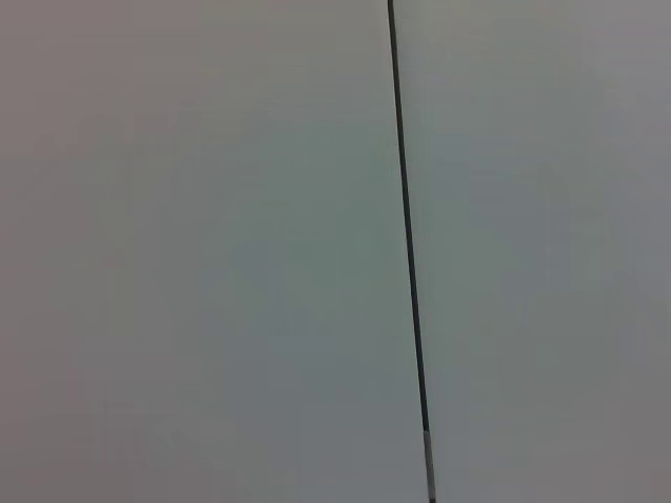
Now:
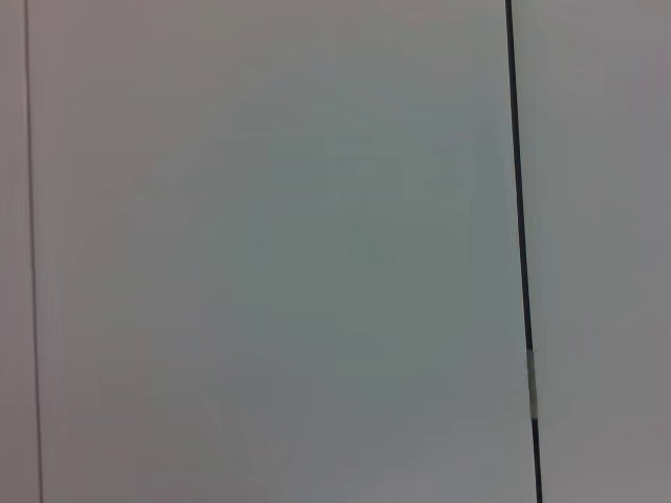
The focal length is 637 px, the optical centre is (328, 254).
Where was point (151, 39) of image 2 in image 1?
[53, 123]
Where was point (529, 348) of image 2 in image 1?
[426, 429]
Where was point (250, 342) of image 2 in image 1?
[147, 431]
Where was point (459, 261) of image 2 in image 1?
[357, 346]
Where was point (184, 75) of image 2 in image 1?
[85, 160]
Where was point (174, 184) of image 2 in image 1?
[72, 268]
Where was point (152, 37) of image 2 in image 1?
[54, 121]
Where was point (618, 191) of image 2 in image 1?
[501, 279]
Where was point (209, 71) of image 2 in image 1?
[111, 157]
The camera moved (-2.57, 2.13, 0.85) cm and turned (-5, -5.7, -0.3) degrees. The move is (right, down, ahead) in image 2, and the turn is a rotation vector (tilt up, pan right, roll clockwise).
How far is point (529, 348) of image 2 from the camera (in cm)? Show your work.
Match in image 1: (426, 429)
Lens distortion: small
Corrected for the turn = (426, 429) rotated by (5, 5.7, 0.3) degrees = (489, 374)
Shift in x = 489 − 529 = -40 px
Pixels from centre = 489 − 328 = 161 px
Depth = (focal length × move right − pixels from centre × move ahead) / shift = (637 × (-2.57) − 161 × 0.85) / (-40) = (-1637.09 − 136.85) / (-40) = -1773.94 / (-40) = 44.3 cm
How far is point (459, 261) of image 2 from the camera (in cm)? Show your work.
Match in image 1: (357, 346)
Lens distortion: small
Corrected for the turn = (357, 346) rotated by (5, 5.7, 0.3) degrees = (420, 291)
Shift in x = 420 − 459 = -39 px
Pixels from centre = 420 − 328 = 92 px
Depth = (focal length × move right − pixels from centre × move ahead) / shift = (637 × (-2.57) − 92 × 0.85) / (-39) = (-1637.09 − 78.2) / (-39) = -1715.29 / (-39) = 44.0 cm
